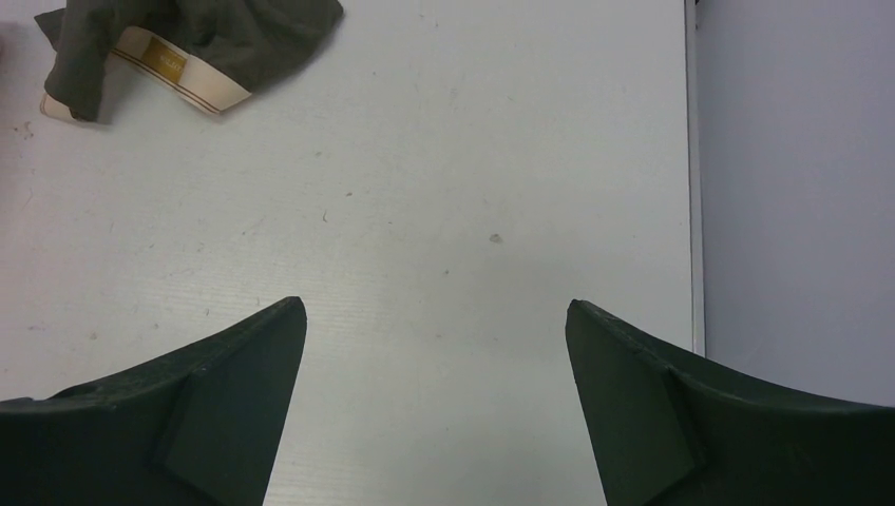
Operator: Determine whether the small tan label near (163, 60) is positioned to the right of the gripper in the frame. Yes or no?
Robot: no
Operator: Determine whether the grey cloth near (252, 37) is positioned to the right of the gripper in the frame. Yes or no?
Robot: no
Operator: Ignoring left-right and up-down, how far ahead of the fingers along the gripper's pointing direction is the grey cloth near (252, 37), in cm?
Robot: 29.2 centimeters
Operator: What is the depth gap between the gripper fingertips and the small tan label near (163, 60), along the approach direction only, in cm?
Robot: 30.0 centimeters
